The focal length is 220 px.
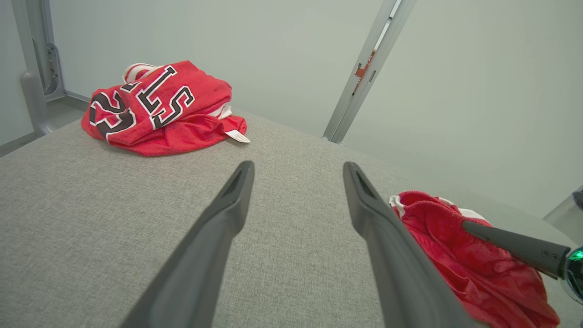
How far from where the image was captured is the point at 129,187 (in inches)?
8.61

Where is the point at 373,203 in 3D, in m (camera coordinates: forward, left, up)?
(0.080, -0.030, -0.017)

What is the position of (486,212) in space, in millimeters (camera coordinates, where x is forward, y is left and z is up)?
(427, -385, -111)

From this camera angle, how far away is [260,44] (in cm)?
65.8

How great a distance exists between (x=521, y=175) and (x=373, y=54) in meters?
0.727

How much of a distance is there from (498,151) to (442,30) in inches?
18.78

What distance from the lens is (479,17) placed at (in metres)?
0.570

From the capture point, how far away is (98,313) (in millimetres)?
138

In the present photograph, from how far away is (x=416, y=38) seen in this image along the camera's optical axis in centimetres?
61.2

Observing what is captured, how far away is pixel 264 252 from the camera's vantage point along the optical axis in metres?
0.207

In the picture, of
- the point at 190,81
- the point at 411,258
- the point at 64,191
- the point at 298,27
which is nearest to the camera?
the point at 411,258

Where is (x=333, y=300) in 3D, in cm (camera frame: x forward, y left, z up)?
(19.2, -3.7, -12.7)

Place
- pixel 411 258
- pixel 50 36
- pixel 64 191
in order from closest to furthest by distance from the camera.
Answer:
1. pixel 411 258
2. pixel 64 191
3. pixel 50 36

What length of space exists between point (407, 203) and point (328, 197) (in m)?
0.113

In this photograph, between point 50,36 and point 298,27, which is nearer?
point 298,27

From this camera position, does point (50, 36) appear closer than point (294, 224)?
No

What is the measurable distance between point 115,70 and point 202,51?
32.8 cm

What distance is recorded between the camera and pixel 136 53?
2.306 feet

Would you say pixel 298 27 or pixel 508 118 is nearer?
pixel 298 27

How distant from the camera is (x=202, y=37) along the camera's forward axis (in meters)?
0.661

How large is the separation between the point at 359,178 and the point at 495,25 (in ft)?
2.626

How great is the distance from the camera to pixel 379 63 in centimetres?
65.4

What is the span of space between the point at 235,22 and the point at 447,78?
2.123 feet
